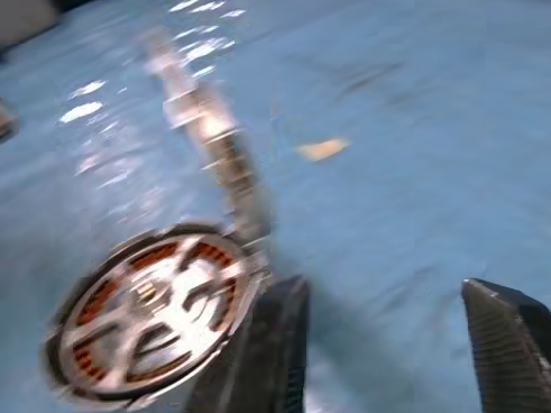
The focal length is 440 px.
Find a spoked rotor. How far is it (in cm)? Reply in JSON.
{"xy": [153, 310], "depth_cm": 18.5}
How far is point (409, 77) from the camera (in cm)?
33.8
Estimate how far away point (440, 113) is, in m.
0.30
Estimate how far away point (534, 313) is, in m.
0.08
